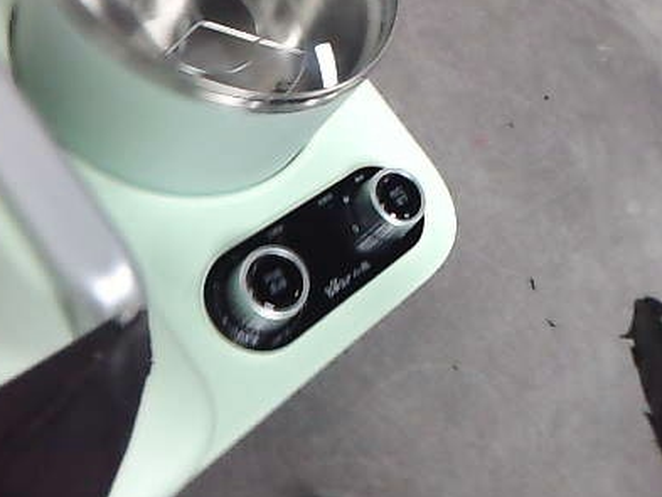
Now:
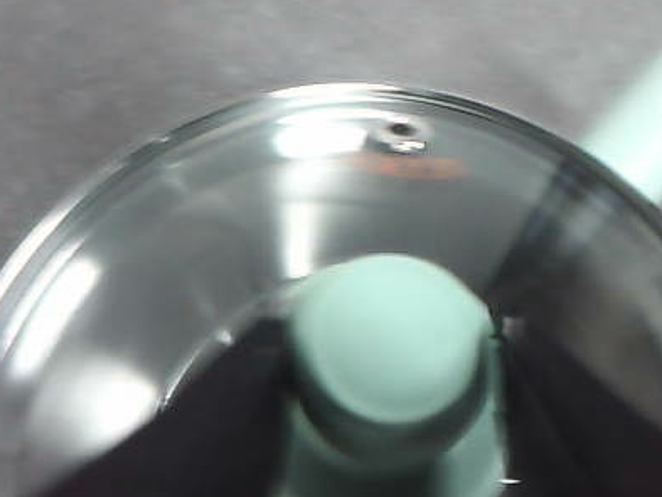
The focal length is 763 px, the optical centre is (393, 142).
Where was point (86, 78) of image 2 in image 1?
out of view
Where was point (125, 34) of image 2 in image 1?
out of view
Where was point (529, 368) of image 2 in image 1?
on the gripper
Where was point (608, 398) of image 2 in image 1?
on the gripper
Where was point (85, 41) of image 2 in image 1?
out of view
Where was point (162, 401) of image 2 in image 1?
out of view
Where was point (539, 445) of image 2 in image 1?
on the gripper
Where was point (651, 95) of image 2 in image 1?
out of view
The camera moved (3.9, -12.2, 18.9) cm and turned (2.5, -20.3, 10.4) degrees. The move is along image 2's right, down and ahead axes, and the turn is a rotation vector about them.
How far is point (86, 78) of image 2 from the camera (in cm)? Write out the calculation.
Same point in image 1: out of view, so can't triangulate
Depth by eye ≈ 35.9 cm
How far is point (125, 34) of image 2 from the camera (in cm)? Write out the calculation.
Same point in image 1: out of view, so can't triangulate
Depth by eye ≈ 37.5 cm
